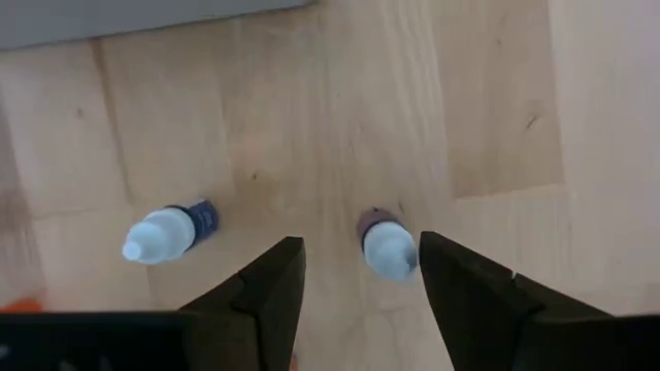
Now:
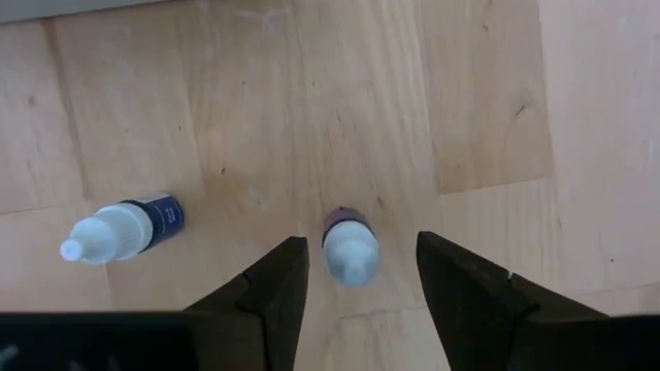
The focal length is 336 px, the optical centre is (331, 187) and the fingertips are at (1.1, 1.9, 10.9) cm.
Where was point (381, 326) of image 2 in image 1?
[403, 321]
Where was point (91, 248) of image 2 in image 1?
[148, 250]
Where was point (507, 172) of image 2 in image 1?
[520, 178]
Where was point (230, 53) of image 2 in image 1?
[261, 67]
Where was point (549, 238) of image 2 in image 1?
[558, 241]
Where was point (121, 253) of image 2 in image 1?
[170, 253]
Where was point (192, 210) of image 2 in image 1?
[225, 213]
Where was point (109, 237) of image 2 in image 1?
[162, 239]
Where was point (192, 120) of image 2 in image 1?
[225, 130]
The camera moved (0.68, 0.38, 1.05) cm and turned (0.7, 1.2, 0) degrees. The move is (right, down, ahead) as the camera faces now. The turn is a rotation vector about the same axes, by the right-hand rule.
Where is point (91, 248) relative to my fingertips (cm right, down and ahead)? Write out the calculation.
In image 1: (148, 250)
Lens distortion: small
Without the rotation = (148, 250) rotated by (-0.7, -1.2, 0) degrees = (138, 255)
Shift in x = 138 - 91 = 47 px
Pixels from centre = 138 - 331 = -193 px
Depth = (focal length * move right - pixels from centre * move ahead) / shift = (336 * 0.68 - (-193) * 1.05) / 47 = (228.48 - (-202.65)) / 47 = 431.13 / 47 = 9.2 cm
Right of the camera = (x - centre x) * depth / focal length = (91 - 331) * 9.2 / 336 = -6.6 cm
Down from the camera = (y - centre y) * depth / focal length = (248 - 187) * 9.2 / 336 = 1.7 cm
From the fingertips = (right, down, depth) - fingertips = (-6.6, 1.7, 9.2) - (1.1, 1.9, 10.9) = (-7.7, -0.2, -1.7) cm
Between the fingers? no
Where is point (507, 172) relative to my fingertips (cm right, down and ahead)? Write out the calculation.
In image 1: (520, 178)
Lens distortion: small
Without the rotation = (520, 178) rotated by (-0.7, -1.2, 0) degrees = (511, 182)
Shift in y = 182 - 172 = 10 px
Pixels from centre = 182 - 187 = -5 px
Depth = (focal length * move down - pixels from centre * move ahead) / shift = (336 * 0.38 - (-5) * 1.05) / 10 = (127.68 - (-5.25)) / 10 = 132.93 / 10 = 13.3 cm
Right of the camera = (x - centre x) * depth / focal length = (507 - 331) * 13.3 / 336 = 7.0 cm
Down from the camera = (y - centre y) * depth / focal length = (172 - 187) * 13.3 / 336 = -0.6 cm
From the fingertips = (right, down, depth) - fingertips = (7.0, -0.6, 13.3) - (1.1, 1.9, 10.9) = (5.9, -2.5, 2.4) cm
Between the fingers? no
